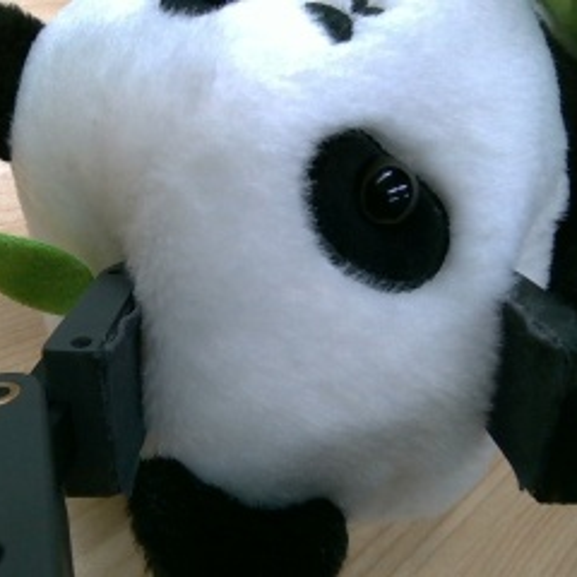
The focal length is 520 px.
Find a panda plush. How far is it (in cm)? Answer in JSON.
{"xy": [304, 155], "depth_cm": 7.1}
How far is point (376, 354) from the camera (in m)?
0.074
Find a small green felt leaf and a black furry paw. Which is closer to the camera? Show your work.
Small green felt leaf: pixel (34, 272), depth: about 10.4 cm
Black furry paw: pixel (205, 534), depth: about 7.8 cm
Compare the depths: 7.8 < 10.4
Closer: black furry paw
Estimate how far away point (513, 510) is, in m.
0.155
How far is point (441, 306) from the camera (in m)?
0.076
